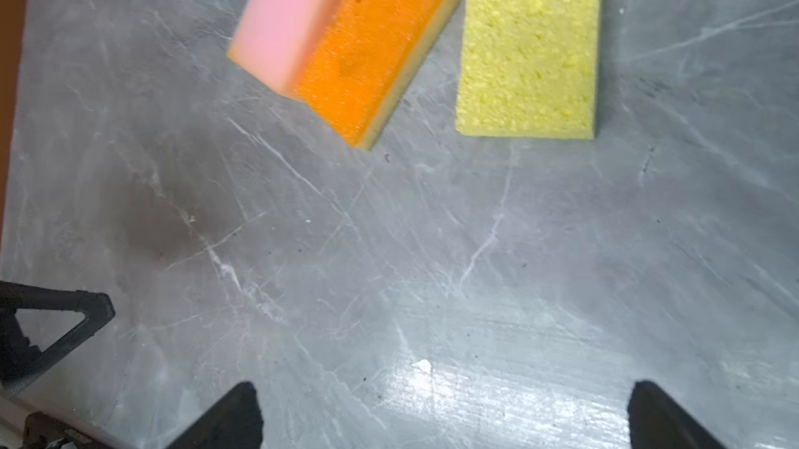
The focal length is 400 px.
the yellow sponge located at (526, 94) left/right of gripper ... right
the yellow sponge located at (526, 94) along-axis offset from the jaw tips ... 15.1 centimeters
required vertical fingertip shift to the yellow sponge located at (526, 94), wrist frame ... up 2.4 centimeters
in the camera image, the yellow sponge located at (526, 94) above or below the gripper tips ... above
